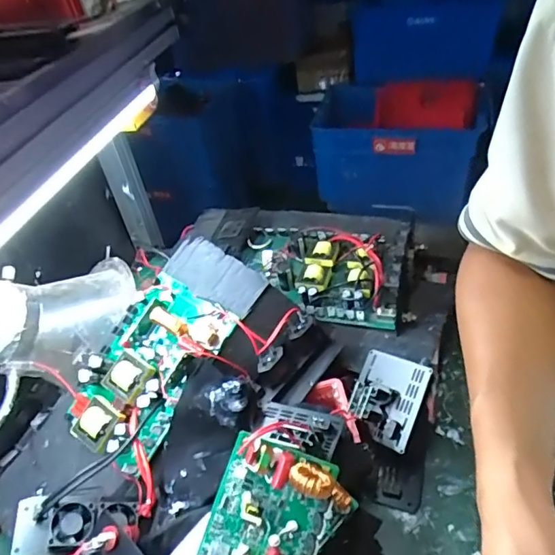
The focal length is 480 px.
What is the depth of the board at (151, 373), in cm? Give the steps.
Opposite edges: (192, 291), (91, 449)
Real size: about 21.7 cm
Size in the image = sqrt((192 - 91)^2 + (449 - 291)^2) = 188 px
Depth = focal length * real size / size in the image = 480 * 21.7 / 188 = 55.4 cm
